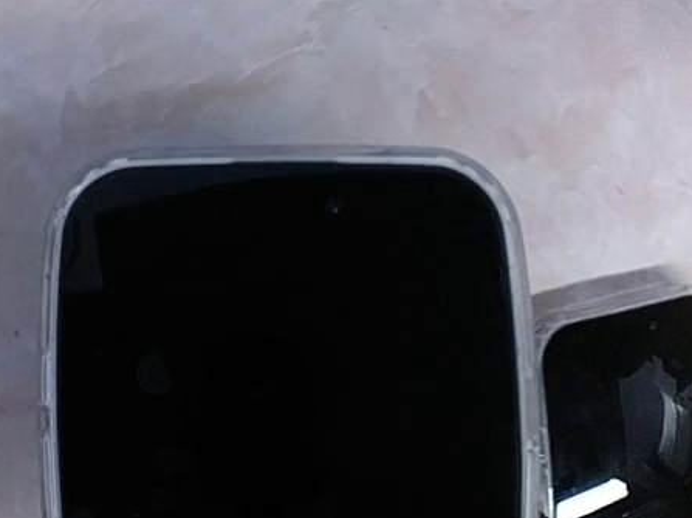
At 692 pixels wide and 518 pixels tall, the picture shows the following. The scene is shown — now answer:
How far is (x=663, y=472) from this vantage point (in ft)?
0.481

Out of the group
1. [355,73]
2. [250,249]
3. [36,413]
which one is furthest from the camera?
[355,73]

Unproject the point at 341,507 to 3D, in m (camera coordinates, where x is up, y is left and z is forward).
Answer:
(-0.036, 0.000, 0.073)

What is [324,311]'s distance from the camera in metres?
0.079

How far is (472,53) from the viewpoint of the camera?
0.169 m

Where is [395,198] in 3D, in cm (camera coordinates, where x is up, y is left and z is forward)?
(0.9, -0.8, 8.4)

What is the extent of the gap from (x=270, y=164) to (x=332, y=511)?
52mm

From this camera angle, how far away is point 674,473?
5.79 inches

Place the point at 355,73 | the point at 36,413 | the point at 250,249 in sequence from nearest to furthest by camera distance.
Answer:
the point at 250,249 → the point at 36,413 → the point at 355,73

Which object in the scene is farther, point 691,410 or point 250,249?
point 691,410

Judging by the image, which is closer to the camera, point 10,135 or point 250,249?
point 250,249

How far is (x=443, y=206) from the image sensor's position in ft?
0.278

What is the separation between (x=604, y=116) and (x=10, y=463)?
22.2 centimetres

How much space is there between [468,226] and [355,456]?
1.53 inches

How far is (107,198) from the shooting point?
0.252 ft

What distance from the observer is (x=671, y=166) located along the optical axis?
0.173m

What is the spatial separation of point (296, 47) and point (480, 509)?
139 millimetres

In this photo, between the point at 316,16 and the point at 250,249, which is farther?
the point at 316,16

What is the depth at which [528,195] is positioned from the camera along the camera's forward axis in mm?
163

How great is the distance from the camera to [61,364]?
70mm

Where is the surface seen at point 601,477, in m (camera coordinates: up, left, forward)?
(-0.064, -0.078, 0.143)

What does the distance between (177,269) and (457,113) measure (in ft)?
0.380
